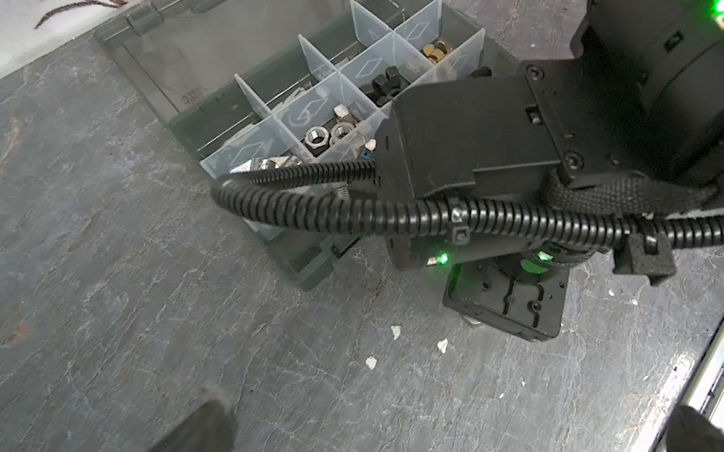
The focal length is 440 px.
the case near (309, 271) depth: 0.368 m
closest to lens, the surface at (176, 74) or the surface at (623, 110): the surface at (623, 110)
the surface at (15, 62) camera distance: 0.570 m
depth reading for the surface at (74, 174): 0.489 m
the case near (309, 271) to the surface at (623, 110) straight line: 0.274 m
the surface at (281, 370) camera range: 0.387 m
